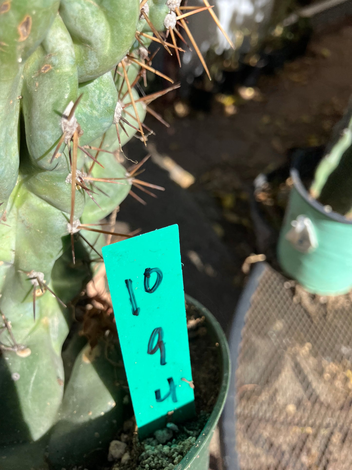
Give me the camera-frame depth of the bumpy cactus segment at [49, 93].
I'd estimate 18.1 centimetres.
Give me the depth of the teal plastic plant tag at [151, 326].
I'd estimate 23.7 centimetres.
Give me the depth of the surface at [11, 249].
I'd estimate 23.0 centimetres.
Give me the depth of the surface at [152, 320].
I'd estimate 23.6 centimetres.
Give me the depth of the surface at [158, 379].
I'd estimate 25.2 centimetres.
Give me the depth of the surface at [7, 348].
I'd estimate 25.0 centimetres.
